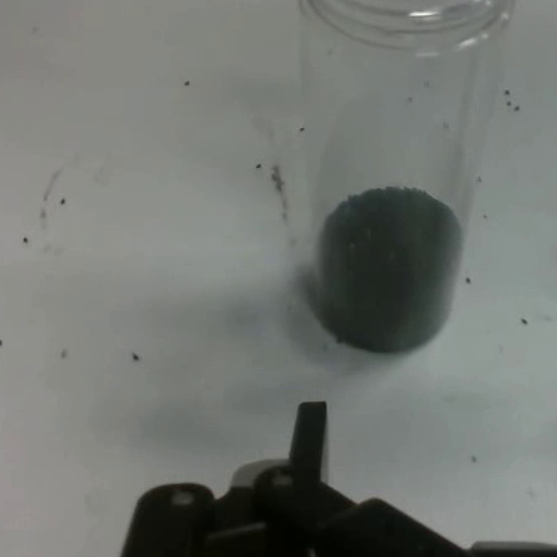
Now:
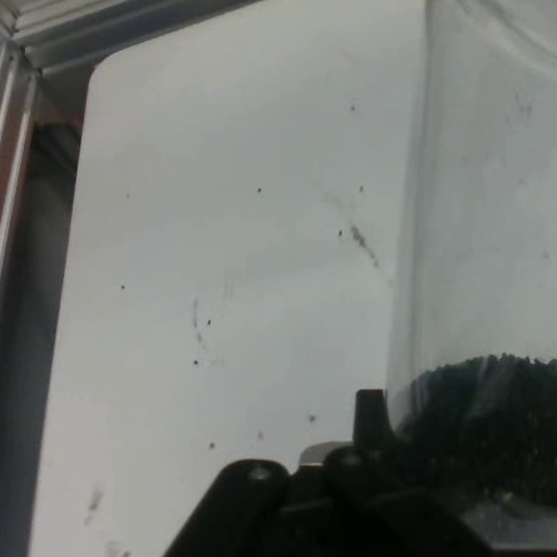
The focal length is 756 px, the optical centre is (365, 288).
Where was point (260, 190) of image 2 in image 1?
[188, 85]
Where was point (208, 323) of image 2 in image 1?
[62, 202]
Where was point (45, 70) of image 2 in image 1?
out of view
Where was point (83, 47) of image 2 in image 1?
out of view
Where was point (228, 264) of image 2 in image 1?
[116, 148]
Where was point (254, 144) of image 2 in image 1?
[203, 36]
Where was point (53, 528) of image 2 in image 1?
out of view
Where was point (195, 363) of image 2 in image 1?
[24, 241]
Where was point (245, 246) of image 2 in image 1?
[144, 137]
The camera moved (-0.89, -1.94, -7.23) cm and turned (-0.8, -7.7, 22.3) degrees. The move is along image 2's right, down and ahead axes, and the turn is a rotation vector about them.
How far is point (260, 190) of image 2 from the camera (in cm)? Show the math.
Match in image 1: (188, 85)
Lens distortion: small
Corrected for the turn = (188, 85) rotated by (0.8, 7.7, -22.3) degrees = (226, 141)
Parallax in y = 141 - 190 = -49 px
Pixels from centre = 141 - 288 = -147 px
Depth = (focal length · move down - pixels from centre · move ahead) / parallax = (756 · (-1.94) - (-147) · (-7.23)) / (-49) = (-1466.64 - 1062.81) / (-49) = -2529.45 / (-49) = 51.6 cm
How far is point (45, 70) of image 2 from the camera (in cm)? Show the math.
Match in image 1: out of view, so can't triangulate
Depth by eye ≈ 84.0 cm
